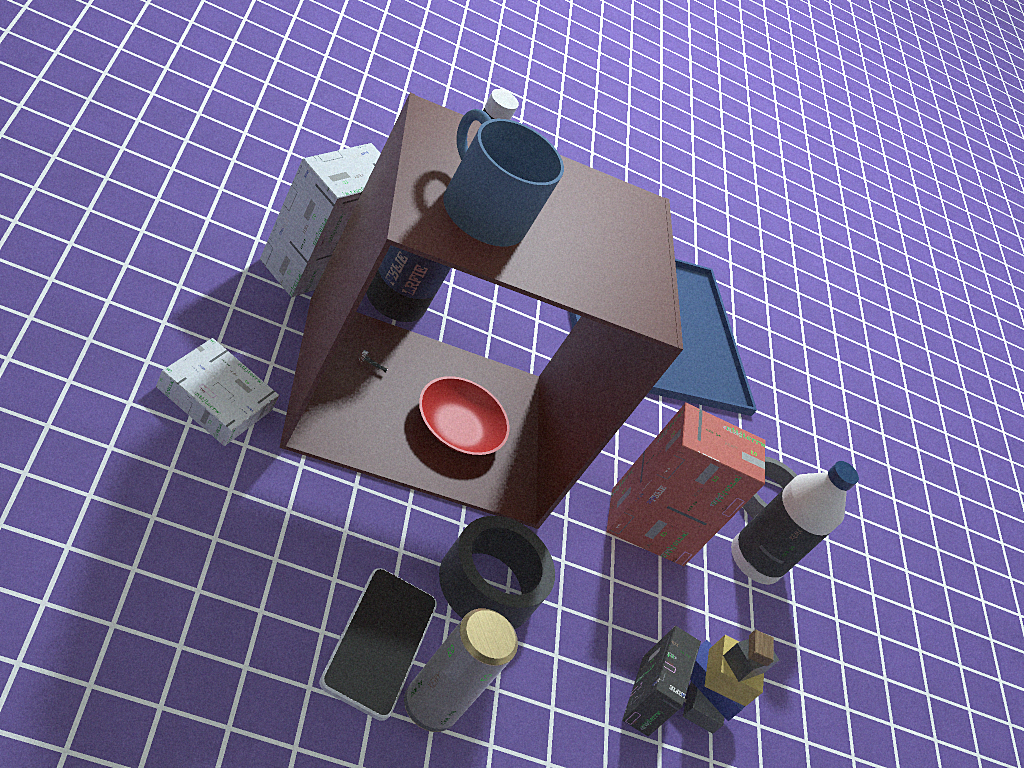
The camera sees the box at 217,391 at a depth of 1.2 metres.
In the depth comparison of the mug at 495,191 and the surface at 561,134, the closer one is the mug at 495,191.
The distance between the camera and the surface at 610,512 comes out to 1.4 metres.
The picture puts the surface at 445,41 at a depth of 1.9 metres.
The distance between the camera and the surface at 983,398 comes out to 1.9 metres.
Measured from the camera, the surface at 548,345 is 1.5 metres away.
